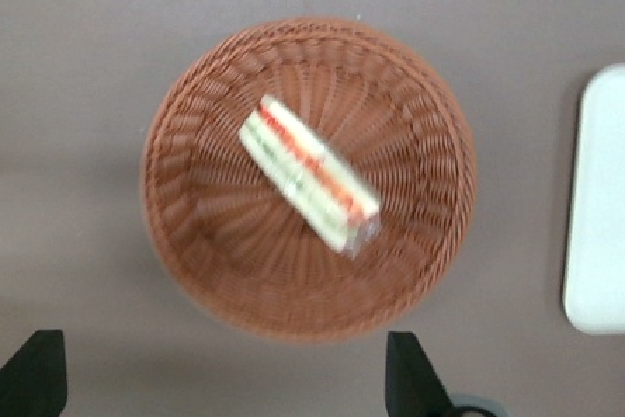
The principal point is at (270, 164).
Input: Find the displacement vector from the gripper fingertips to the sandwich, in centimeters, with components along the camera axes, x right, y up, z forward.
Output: [4.4, 4.4, 27.1]
